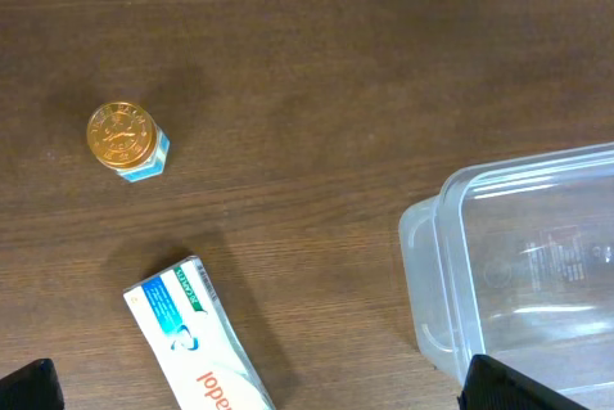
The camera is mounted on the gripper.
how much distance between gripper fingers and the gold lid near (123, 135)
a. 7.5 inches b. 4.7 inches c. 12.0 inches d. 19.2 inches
a
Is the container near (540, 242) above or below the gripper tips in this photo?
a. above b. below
a
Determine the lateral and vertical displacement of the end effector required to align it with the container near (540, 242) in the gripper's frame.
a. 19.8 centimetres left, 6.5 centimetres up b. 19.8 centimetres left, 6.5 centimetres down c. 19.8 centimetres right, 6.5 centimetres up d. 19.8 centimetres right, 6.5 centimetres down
d
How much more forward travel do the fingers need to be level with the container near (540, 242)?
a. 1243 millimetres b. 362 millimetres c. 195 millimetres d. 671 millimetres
c
